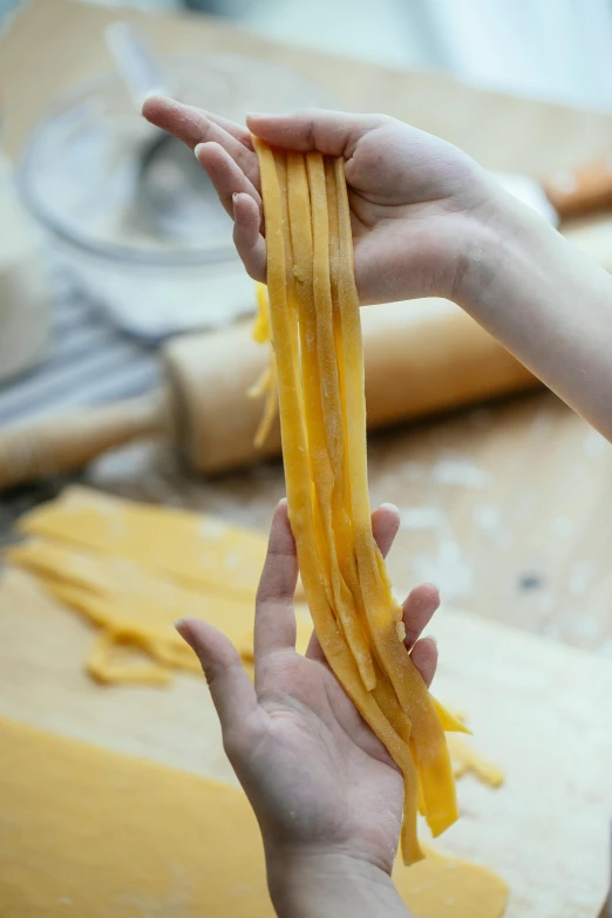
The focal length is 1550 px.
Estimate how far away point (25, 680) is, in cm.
89.2
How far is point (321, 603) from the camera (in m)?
0.734
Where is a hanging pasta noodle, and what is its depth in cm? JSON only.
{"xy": [341, 478], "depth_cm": 73.5}
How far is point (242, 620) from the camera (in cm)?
92.0
